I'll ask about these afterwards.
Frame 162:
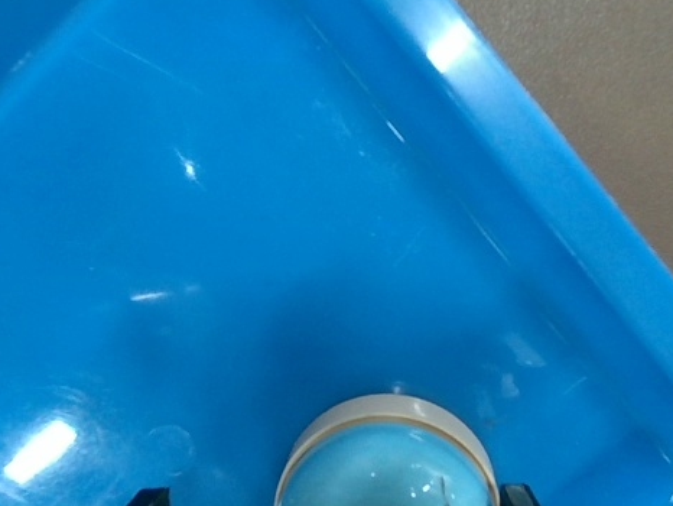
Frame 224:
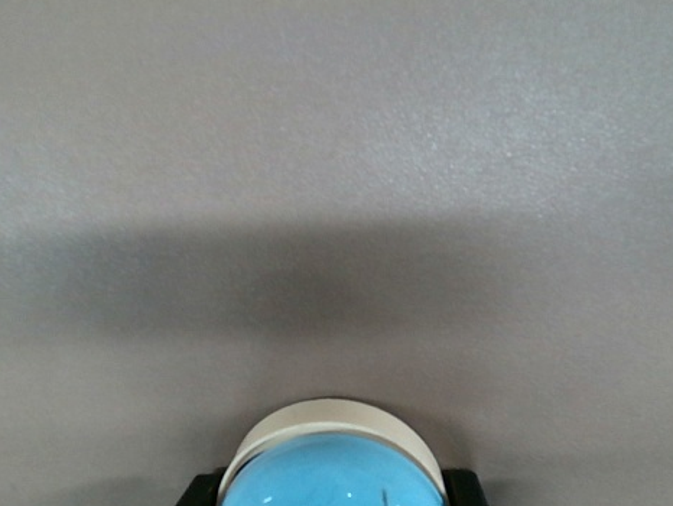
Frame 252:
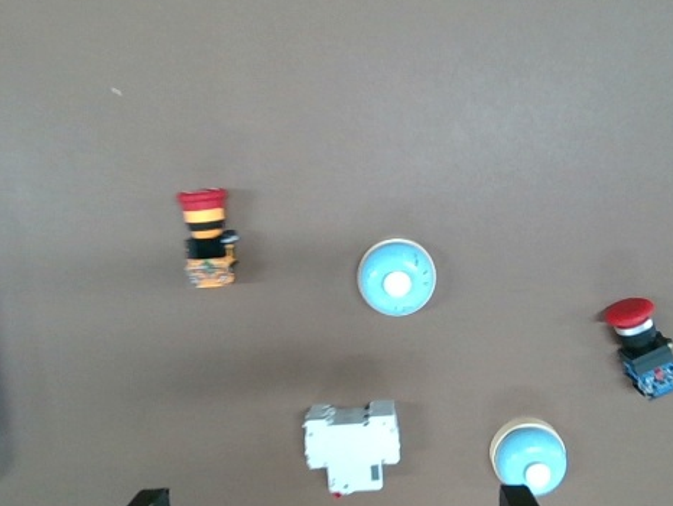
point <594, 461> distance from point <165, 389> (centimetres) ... 38.7
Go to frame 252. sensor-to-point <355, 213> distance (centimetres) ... 46.2
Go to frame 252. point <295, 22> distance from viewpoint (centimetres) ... 44.6
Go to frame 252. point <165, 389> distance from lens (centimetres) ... 49.7
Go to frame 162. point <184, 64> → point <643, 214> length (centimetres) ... 13.2
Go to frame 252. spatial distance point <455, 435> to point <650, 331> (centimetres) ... 18.4
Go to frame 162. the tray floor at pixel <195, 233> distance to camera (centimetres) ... 16.3
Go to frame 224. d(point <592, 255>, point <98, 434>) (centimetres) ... 14.0
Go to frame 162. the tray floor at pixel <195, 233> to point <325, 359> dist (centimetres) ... 5.2
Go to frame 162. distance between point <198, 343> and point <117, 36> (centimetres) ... 8.8
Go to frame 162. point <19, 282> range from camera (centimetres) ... 17.0
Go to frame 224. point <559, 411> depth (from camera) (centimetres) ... 14.0
